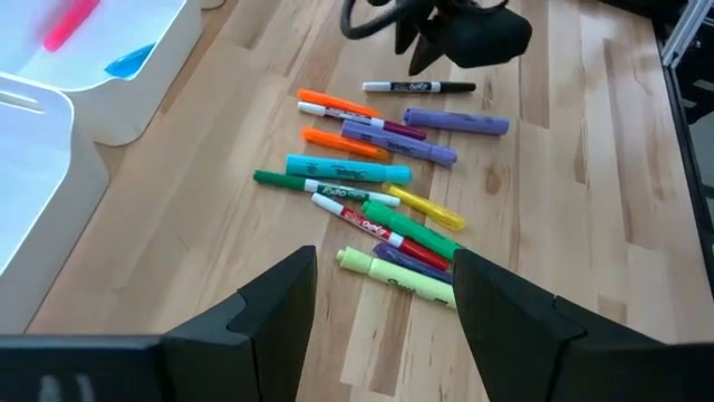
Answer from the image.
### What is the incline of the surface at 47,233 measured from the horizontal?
85°

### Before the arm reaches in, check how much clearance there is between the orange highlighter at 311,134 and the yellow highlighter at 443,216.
29 mm

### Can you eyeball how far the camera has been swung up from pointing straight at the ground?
27°

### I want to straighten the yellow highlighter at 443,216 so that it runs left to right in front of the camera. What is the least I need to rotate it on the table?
28°

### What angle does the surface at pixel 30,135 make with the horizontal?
83°

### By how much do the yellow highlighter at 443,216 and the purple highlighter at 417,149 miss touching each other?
38 mm

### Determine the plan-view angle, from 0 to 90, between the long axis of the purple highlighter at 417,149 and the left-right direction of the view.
12°

